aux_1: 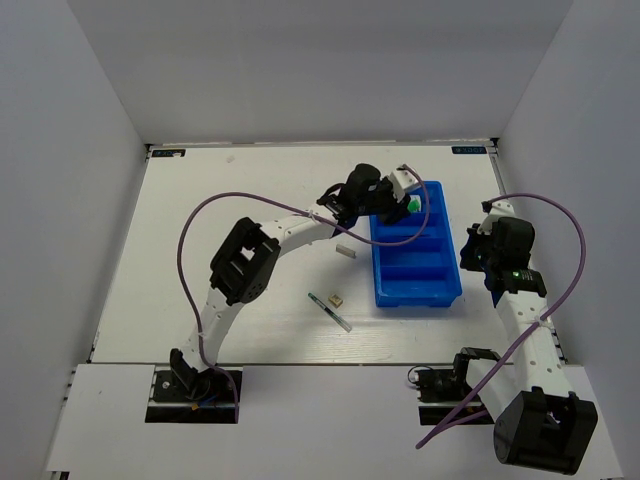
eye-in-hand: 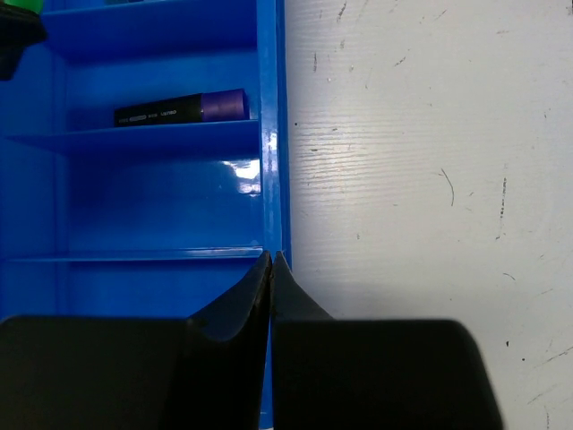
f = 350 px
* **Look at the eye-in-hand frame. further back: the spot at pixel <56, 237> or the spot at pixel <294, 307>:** The spot at pixel <56, 237>.
